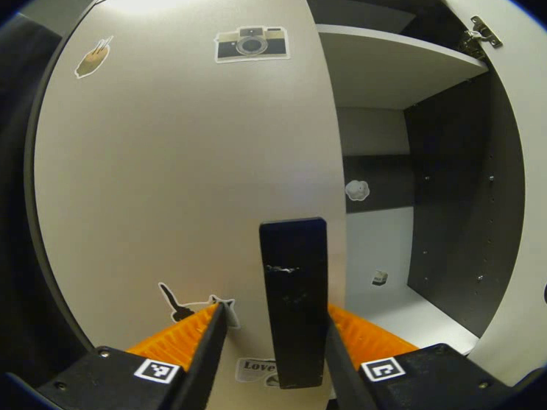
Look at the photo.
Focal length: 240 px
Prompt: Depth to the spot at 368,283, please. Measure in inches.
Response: Depth: 16.6 inches.

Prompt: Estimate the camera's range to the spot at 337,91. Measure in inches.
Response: Maybe 12.7 inches.

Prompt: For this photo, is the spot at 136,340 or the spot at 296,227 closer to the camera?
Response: The spot at 296,227 is the nearer one.

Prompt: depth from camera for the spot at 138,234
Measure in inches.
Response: I'd estimate 5.2 inches.

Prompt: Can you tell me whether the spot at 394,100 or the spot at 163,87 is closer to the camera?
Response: The spot at 163,87 is the nearer one.

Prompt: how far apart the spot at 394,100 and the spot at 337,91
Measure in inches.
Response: approx 4.8 inches

